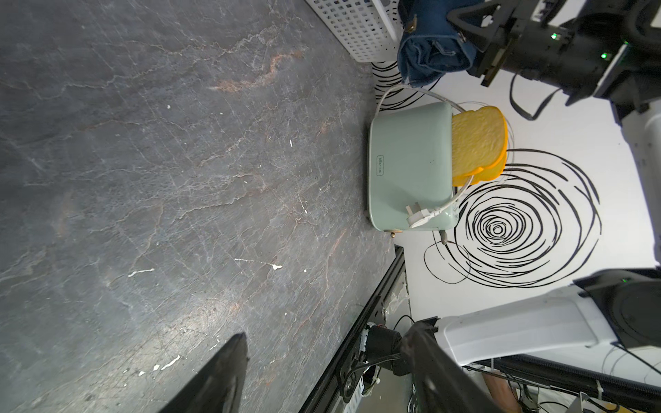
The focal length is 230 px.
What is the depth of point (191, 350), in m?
0.193
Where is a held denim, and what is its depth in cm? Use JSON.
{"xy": [429, 53], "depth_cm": 37.3}
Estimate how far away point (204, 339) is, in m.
0.202
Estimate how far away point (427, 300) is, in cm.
66.5
